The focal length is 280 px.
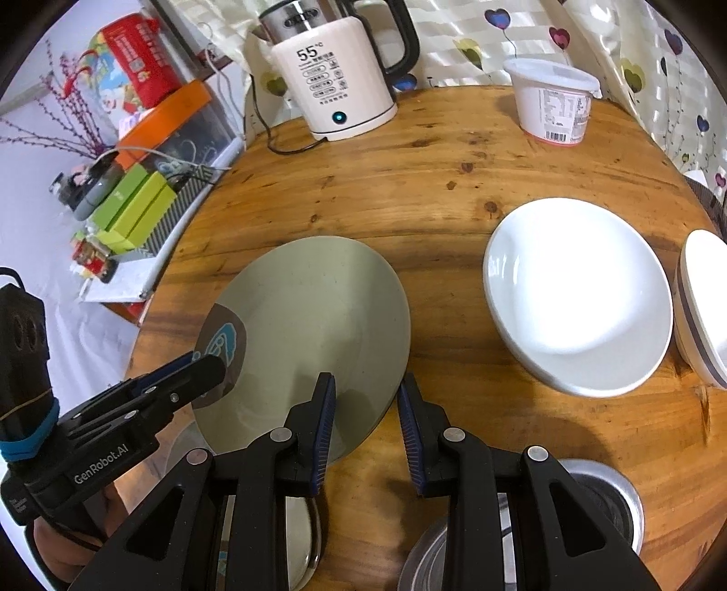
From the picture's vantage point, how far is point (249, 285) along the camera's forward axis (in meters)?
0.18

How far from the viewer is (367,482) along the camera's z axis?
0.15 m

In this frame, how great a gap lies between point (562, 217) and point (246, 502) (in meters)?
0.18

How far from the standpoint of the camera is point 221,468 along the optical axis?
0.213 feet

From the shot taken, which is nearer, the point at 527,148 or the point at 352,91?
the point at 527,148

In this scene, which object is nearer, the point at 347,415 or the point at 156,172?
the point at 347,415

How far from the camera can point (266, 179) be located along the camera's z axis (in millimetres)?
367

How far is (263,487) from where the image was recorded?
55 millimetres

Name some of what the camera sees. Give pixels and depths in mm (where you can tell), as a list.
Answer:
- large white ceramic plate (580, 296): 129 mm
- metal basin (605, 509)

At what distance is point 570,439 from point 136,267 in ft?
2.26

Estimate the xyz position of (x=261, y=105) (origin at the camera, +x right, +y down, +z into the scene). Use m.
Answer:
(-0.222, -0.446, 0.465)

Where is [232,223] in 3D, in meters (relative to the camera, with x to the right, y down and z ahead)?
(-0.175, -0.115, 0.336)

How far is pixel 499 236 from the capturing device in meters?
0.13

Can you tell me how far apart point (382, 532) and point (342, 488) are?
39 millimetres

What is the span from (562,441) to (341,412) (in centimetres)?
13.0

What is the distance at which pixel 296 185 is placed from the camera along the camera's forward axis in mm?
324

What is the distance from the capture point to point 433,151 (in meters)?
0.27

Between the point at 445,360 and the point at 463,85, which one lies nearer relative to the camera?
the point at 445,360
